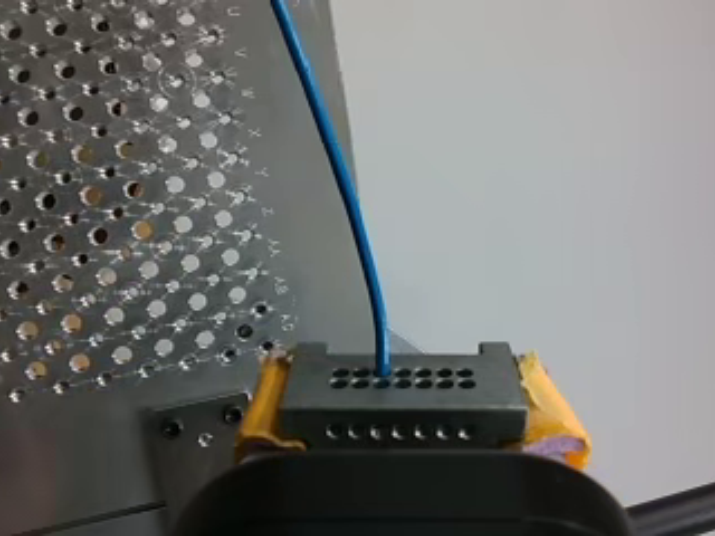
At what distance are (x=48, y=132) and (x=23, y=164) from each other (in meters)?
0.02

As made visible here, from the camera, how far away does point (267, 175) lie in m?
0.35

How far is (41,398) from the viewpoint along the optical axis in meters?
0.34

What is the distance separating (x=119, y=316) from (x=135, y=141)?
0.09m

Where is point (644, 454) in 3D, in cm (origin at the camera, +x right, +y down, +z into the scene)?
(19.4, 12.6, 44.5)

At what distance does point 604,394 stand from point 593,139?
6.48 inches

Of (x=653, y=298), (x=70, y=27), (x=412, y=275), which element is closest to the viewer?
(x=70, y=27)

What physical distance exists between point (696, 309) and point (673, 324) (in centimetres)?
1.9

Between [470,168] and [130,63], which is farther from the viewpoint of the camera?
[470,168]

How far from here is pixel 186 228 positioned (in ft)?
1.13

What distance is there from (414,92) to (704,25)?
20.1 centimetres

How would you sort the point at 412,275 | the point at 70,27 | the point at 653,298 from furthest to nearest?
the point at 653,298 > the point at 412,275 > the point at 70,27

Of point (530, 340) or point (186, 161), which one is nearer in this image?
point (186, 161)

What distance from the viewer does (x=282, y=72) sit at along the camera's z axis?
35.1 centimetres

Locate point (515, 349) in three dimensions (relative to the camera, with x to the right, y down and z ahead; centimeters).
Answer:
(9.9, 5.1, 41.6)

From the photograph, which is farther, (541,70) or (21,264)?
(541,70)

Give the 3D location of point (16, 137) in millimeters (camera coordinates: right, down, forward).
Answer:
(-160, -61, 329)

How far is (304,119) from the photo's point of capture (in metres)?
0.35

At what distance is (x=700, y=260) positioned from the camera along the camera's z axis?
43.9cm

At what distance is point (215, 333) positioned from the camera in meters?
0.35

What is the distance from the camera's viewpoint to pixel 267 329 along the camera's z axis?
0.35 meters

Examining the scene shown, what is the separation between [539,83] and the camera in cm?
40.5

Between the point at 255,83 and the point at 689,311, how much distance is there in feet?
1.03
